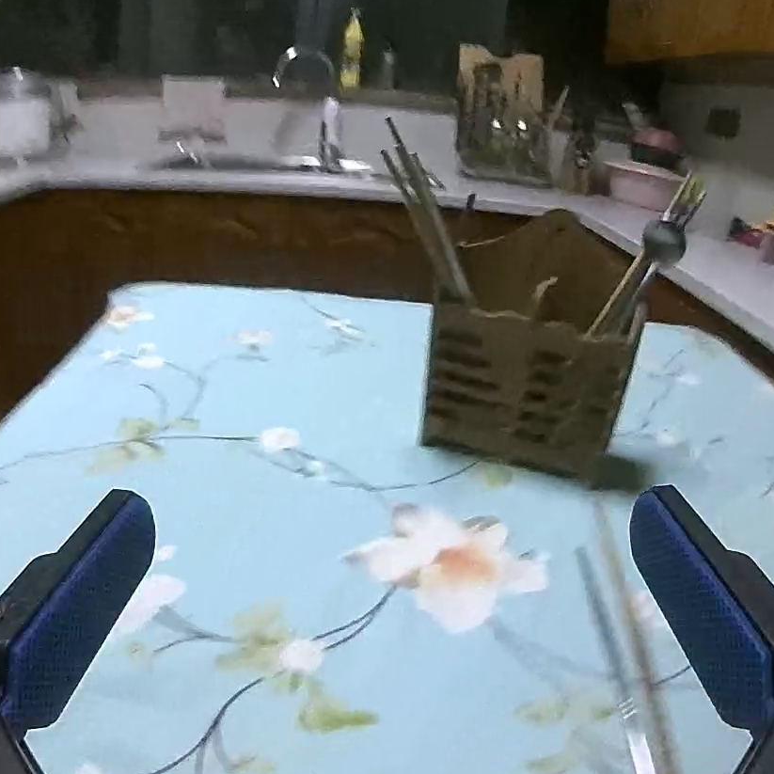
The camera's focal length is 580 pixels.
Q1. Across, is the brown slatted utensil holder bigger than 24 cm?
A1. no

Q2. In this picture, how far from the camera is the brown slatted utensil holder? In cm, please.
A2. roughly 40.2 cm

